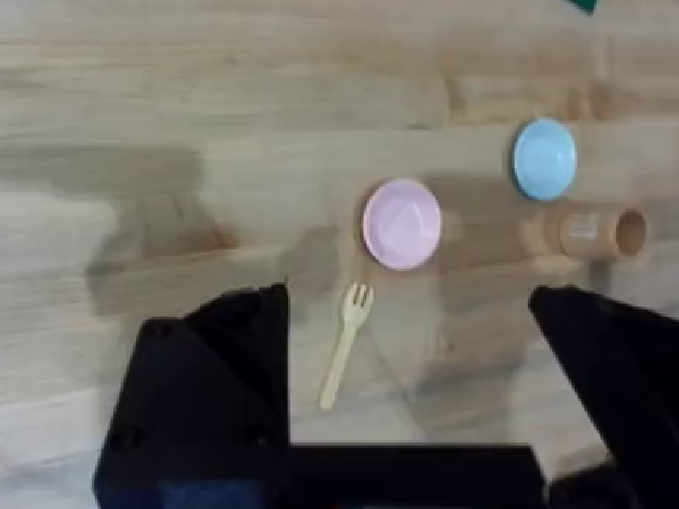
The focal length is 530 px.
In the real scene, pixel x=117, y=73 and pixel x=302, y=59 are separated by 146mm, point to point.
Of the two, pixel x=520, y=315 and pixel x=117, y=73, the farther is pixel x=520, y=315.
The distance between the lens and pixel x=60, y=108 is 355mm.
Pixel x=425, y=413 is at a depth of 509mm.
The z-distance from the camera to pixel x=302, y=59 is 434mm.
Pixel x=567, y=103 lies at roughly 564mm from the camera.
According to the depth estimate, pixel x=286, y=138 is 431mm from the camera.
